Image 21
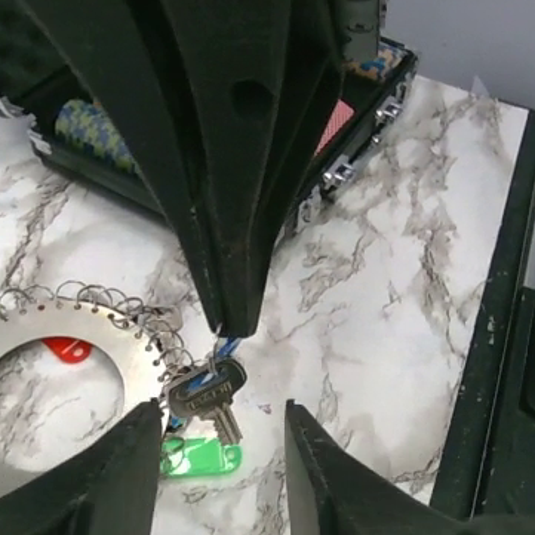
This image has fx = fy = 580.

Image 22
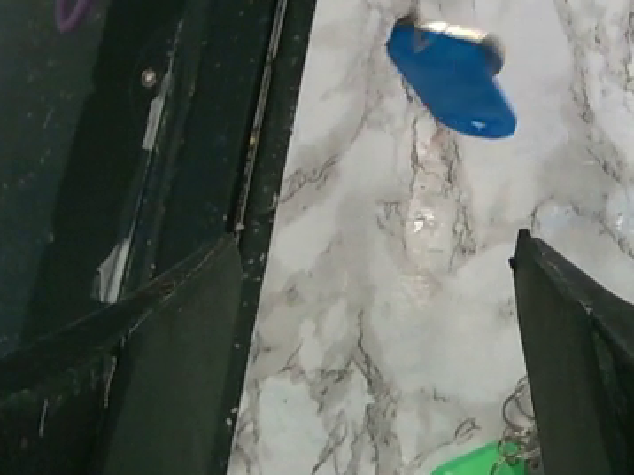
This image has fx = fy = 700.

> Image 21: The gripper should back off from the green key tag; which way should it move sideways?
right
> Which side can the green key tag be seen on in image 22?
right
